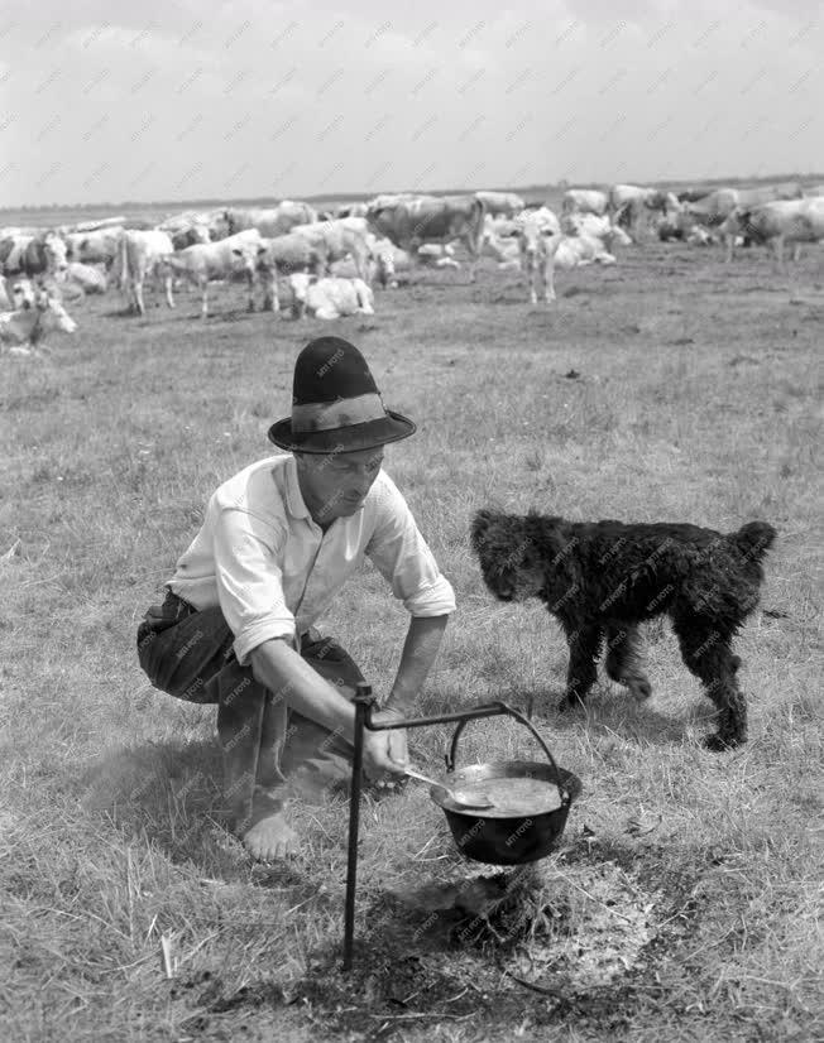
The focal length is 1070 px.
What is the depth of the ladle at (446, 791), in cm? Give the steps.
Edges: (404, 775), (492, 808)
True size: about 26.2 cm
Size in the image = sqrt((492 - 404)^2 + (808 - 775)^2) = 94 px
Depth = focal length * true size / size in the image = 1070 * 26.2 / 94 = 298.2 cm
